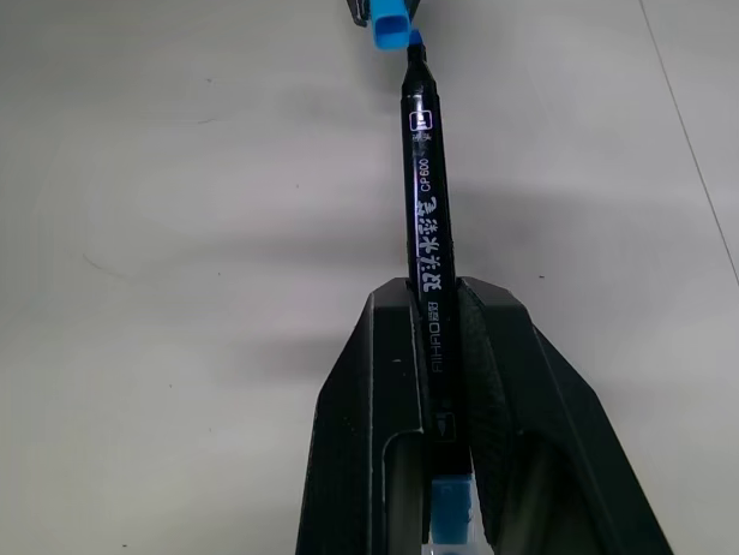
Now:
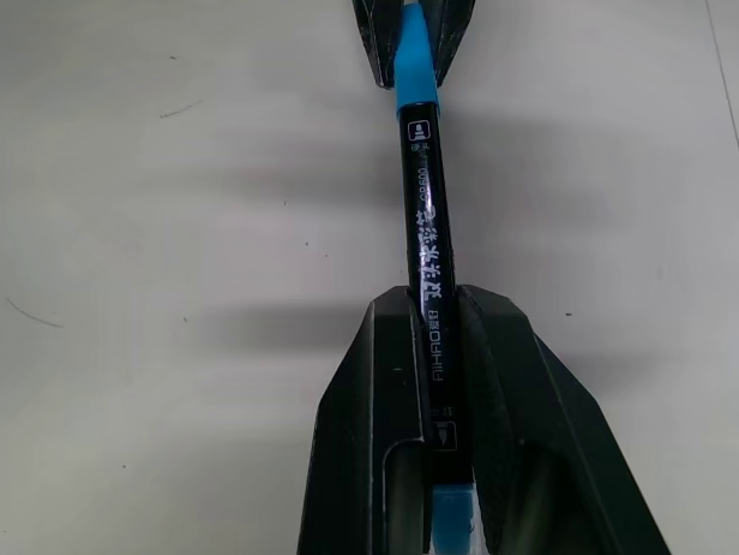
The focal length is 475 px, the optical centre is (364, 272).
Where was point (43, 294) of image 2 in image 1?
[92, 270]
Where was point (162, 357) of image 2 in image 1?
[189, 318]
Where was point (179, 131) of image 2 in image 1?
[201, 141]
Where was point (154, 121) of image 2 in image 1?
[181, 134]
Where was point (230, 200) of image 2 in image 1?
[244, 192]
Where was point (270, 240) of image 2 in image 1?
[277, 223]
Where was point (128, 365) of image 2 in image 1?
[161, 325]
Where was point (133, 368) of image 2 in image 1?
[165, 327]
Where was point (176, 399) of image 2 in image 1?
[201, 352]
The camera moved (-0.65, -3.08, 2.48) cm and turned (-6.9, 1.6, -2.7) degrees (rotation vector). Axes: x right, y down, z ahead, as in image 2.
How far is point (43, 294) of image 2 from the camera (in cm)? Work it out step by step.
In image 1: (92, 270)
Lens distortion: small
With the camera's turn undone = (92, 270) rotated by (6.9, -1.6, 2.7) degrees = (73, 198)
Parallax in y = 198 - 294 = -96 px
Pixels from centre = 198 - 272 = -74 px
Depth = (focal length * move down - pixels from centre * move ahead) / parallax = (475 * (-3.08) - (-74) * 2.48) / (-96) = (-1463 - (-183.52)) / (-96) = -1279.48 / (-96) = 13.3 cm
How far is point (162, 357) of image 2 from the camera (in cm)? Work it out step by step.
In image 1: (189, 318)
Lens distortion: small
With the camera's turn undone = (189, 318) rotated by (6.9, -1.6, 2.7) degrees = (174, 252)
Parallax in y = 252 - 357 = -105 px
Pixels from centre = 252 - 272 = -20 px
Depth = (focal length * move down - pixels from centre * move ahead) / parallax = (475 * (-3.08) - (-20) * 2.48) / (-105) = (-1463 - (-49.6)) / (-105) = -1413.4 / (-105) = 13.5 cm
